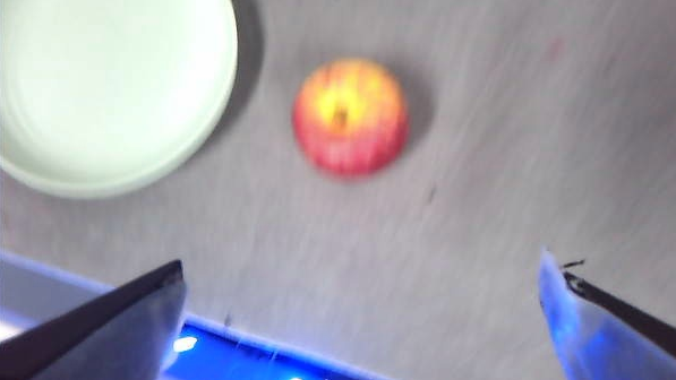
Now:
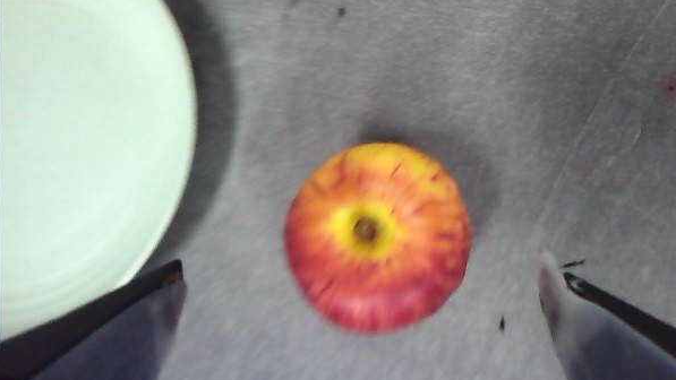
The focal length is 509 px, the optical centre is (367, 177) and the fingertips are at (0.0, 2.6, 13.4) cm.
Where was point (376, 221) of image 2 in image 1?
[347, 106]
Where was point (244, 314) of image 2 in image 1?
[262, 175]
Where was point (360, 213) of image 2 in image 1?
[338, 101]
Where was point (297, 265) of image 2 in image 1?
[298, 128]
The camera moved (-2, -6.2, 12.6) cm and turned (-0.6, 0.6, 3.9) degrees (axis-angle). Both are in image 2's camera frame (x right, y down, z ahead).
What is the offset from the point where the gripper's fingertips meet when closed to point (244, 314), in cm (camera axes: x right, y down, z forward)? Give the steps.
Same point in image 1: (262, 175)
Lens distortion: small
Without the rotation = (262, 175) rotated by (0.6, -0.6, -3.9) degrees = (256, 177)
Disparity in y = 177 - 314 = -137 px
Pixels from centre = 177 - 177 = 0 px
Depth = (focal length * move down - pixels from centre * move ahead) / disparity = (509 * (-6.2) - 0 * 12.6) / (-137) = (-3155.8 - 0) / (-137) = -3155.8 / (-137) = 23.0 cm
Right of the camera = (x - centre x) * depth / focal length = (244 - 367) * 23.0 / 509 = -5.6 cm
Down from the camera = (y - centre y) * depth / focal length = (314 - 177) * 23.0 / 509 = 6.2 cm
Offset = (right, down, depth) - fingertips = (-5.6, 6.2, 23.0) - (0.0, 2.6, 13.4) = (-5.6, 3.6, 9.6) cm
Between the fingers? no
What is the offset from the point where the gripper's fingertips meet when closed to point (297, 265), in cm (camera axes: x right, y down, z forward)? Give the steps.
Same point in image 1: (298, 128)
Lens distortion: small
Without the rotation = (298, 128) rotated by (0.6, -0.6, -3.9) degrees = (289, 128)
Disparity in y = 128 - 265 = -137 px
Pixels from centre = 128 - 177 = -49 px
Depth = (focal length * move down - pixels from centre * move ahead) / disparity = (509 * (-6.2) - (-49) * 12.6) / (-137) = (-3155.8 - (-617.4)) / (-137) = -2538.4 / (-137) = 18.5 cm
Right of the camera = (x - centre x) * depth / focal length = (297 - 367) * 18.5 / 509 = -2.5 cm
Down from the camera = (y - centre y) * depth / focal length = (265 - 177) * 18.5 / 509 = 3.2 cm
Offset = (right, down, depth) - fingertips = (-2.5, 3.2, 18.5) - (0.0, 2.6, 13.4) = (-2.5, 0.6, 5.1) cm
Between the fingers? no
